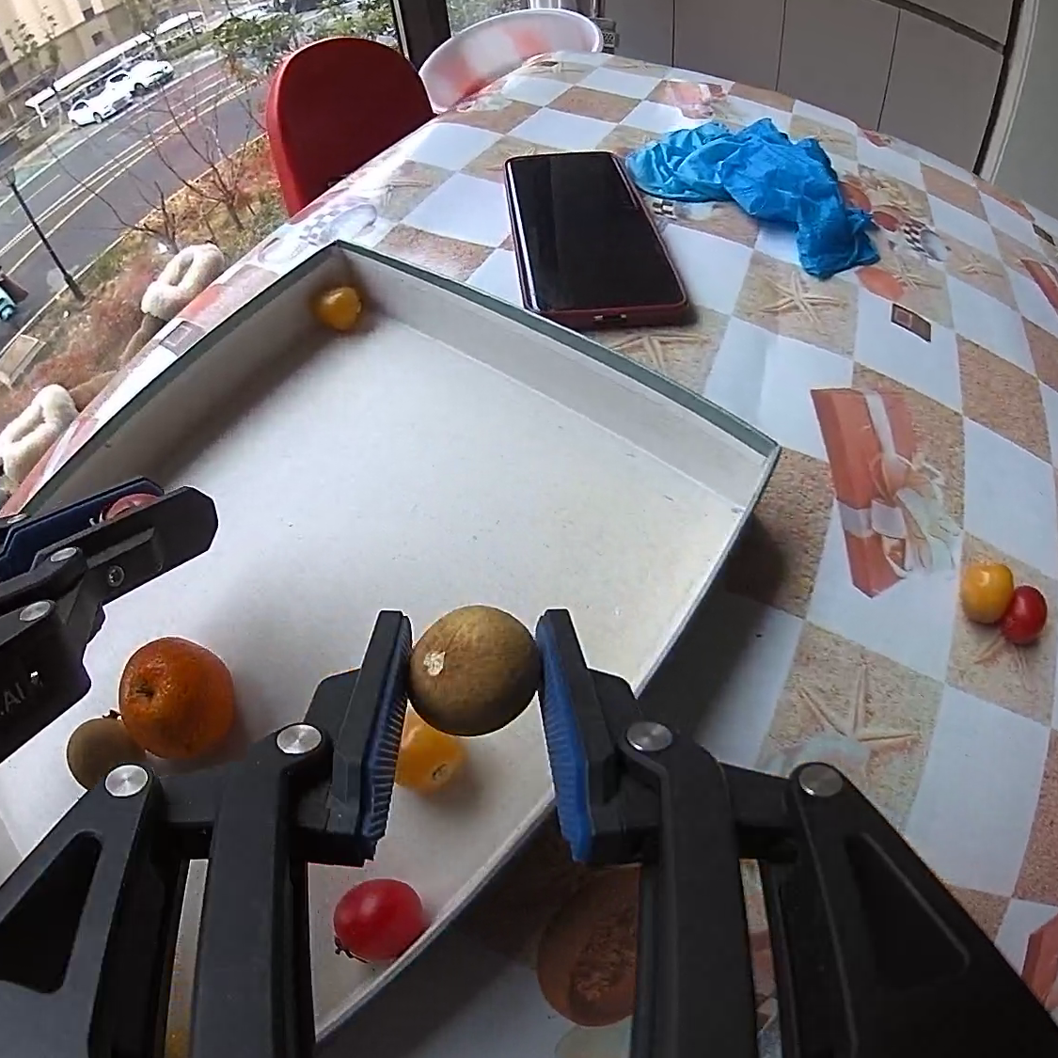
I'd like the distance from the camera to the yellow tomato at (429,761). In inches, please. 5.3 in
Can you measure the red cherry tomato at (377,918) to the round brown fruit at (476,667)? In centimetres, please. 7.8 cm
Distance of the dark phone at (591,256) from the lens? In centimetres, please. 25.8 cm
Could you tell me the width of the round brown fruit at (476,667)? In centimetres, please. 2.7 cm
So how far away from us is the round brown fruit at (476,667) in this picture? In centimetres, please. 10.3 cm
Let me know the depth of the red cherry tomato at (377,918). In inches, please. 4.4 in
